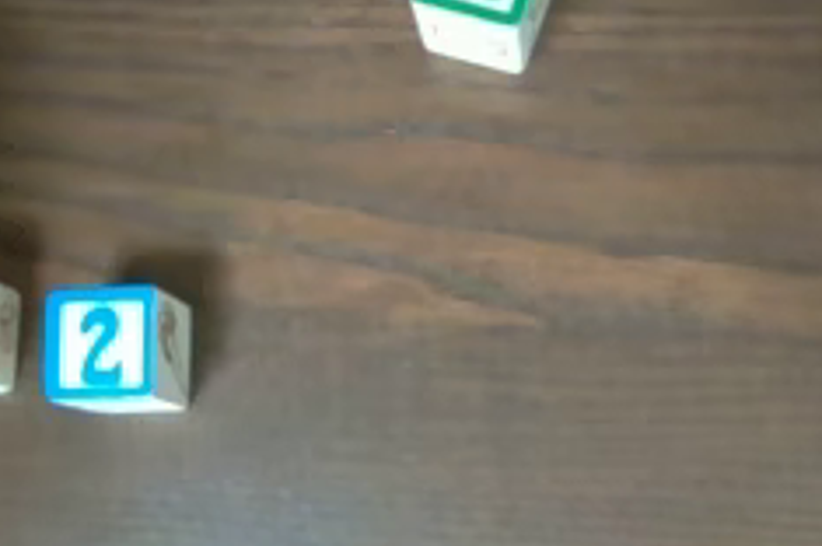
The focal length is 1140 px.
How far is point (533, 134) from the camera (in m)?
0.313
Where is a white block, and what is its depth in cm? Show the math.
Pixel: (117, 330)
Opposite edges: (47, 348), (190, 348)
Span in the image = 190 - 47 = 143 px
Physical span: about 3.7 cm
Depth = focal length * physical span / span in the image = 1140 * 3.7 / 143 = 29.5 cm
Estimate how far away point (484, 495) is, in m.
0.307
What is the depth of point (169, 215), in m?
0.325
